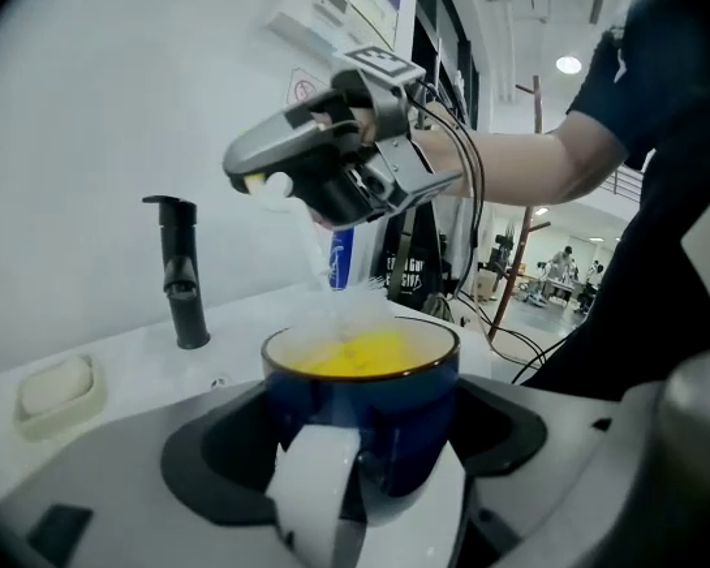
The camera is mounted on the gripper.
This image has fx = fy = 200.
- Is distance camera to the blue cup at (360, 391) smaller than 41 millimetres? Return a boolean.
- False
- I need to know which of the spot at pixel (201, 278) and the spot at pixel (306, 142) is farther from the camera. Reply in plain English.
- It would be the spot at pixel (201, 278).
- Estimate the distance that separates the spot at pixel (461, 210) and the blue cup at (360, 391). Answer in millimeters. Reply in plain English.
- They're about 1251 millimetres apart.
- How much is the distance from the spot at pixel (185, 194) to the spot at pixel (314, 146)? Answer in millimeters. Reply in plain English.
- Around 244 millimetres.
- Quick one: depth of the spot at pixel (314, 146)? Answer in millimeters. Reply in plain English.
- Roughly 128 millimetres from the viewpoint.
